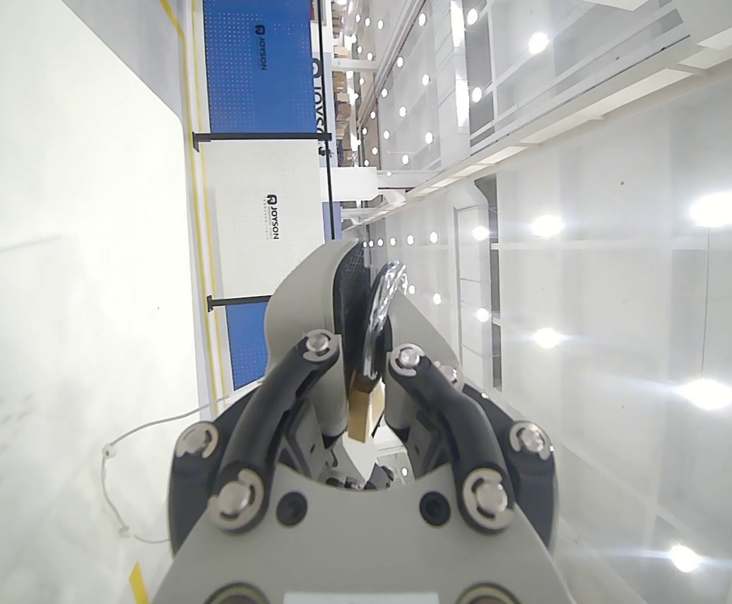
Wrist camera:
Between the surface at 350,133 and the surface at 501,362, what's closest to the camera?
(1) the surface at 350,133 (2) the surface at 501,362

2

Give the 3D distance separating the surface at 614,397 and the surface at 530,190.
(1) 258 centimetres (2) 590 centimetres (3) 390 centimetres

3

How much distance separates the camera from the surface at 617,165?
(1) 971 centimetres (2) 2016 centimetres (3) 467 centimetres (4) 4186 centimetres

3

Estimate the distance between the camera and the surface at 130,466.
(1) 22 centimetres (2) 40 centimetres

2

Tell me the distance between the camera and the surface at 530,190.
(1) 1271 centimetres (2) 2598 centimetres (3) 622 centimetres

3

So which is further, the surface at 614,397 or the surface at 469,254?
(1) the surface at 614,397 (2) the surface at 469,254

2

